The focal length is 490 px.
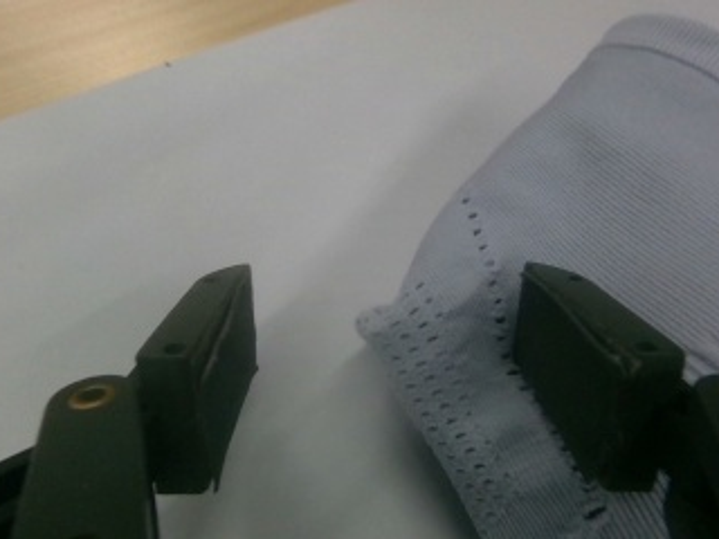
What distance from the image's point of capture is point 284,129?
0.150m

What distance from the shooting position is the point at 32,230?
0.386 feet

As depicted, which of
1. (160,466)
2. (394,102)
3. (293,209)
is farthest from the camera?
(394,102)

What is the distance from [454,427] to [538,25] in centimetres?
18.3

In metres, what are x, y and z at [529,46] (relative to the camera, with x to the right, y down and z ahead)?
(0.067, -0.089, 0.196)

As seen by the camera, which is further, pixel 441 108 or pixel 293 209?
pixel 441 108

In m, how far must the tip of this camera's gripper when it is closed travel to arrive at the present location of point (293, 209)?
0.040

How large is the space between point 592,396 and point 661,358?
11mm

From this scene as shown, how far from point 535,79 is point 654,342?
0.475 ft

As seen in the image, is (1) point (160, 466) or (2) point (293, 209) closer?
(1) point (160, 466)

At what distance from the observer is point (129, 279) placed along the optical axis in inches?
4.58

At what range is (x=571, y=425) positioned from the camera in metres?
0.078

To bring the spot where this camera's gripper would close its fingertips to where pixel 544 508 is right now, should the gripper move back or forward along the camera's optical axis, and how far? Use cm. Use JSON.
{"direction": "back", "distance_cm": 3.2}

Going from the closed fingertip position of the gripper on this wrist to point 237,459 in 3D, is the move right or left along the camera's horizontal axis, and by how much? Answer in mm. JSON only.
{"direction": "left", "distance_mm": 31}

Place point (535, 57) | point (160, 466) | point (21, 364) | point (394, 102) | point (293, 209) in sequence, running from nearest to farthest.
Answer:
point (160, 466) < point (21, 364) < point (293, 209) < point (394, 102) < point (535, 57)

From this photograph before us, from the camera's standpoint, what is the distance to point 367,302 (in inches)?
4.95

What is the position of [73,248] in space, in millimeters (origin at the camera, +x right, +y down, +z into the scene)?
(-71, -5, 117)

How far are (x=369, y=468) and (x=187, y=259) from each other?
0.219 ft

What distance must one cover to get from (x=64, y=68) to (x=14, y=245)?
93 mm

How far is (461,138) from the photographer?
6.41 inches

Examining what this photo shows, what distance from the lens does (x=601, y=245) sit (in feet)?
0.312

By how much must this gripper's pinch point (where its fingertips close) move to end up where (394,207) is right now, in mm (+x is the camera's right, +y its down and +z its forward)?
(5, -25, 29)

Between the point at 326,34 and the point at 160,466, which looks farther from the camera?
the point at 326,34

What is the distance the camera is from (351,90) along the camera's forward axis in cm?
16.4

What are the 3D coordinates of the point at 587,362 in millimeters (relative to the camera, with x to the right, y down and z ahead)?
(34, 14, 74)

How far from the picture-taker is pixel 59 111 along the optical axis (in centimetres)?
13.7

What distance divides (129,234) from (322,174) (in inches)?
2.20
